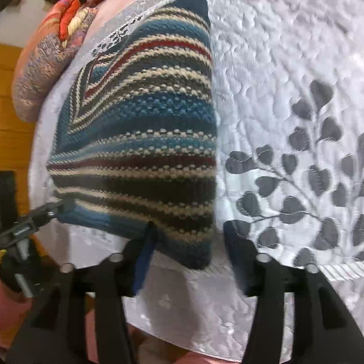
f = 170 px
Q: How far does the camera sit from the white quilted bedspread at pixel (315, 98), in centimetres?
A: 11.1 cm
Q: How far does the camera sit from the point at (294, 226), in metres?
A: 0.126 m
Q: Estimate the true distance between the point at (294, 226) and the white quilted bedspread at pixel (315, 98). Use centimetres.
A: 12.3 cm
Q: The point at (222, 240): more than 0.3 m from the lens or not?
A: no
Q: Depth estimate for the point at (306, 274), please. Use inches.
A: 2.3 in
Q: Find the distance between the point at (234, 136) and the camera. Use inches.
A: 6.1 in
